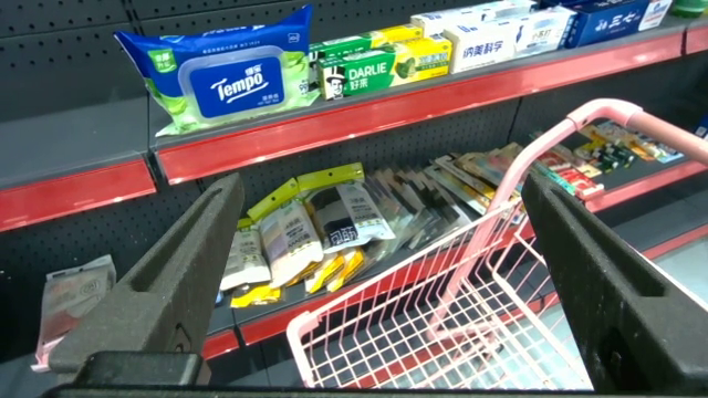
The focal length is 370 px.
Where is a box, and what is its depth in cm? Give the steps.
Position in the image: (396, 64)
Edges: (381, 47), (390, 86)
Size in pixels = √((390 - 381)² + (86 - 47)²) = 40 px
Actual size ≈ 5.2 cm
Depth = focal length × actual size / size in pixels = 370 × 5.2 / 40 = 48.1 cm
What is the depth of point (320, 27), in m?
0.685
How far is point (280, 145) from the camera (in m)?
0.447
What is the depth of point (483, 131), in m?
1.036
